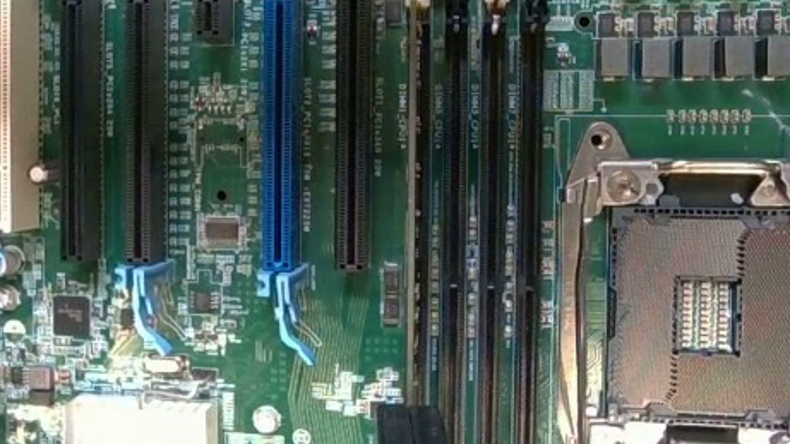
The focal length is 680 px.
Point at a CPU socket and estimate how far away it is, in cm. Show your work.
Location: (708, 309)
Opposite edges: (703, 420), (713, 211)
Apparent size = √((713 - 703)² + (420 - 211)²) = 209 px
Actual size ≈ 5.7 cm
Depth = focal length · actual size / apparent size = 680 · 5.7 / 209 = 18.5 cm
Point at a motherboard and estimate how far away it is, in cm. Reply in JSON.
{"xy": [237, 180], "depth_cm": 19.9}
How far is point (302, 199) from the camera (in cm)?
19.6
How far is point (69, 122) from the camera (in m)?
0.194
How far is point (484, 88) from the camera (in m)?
0.186
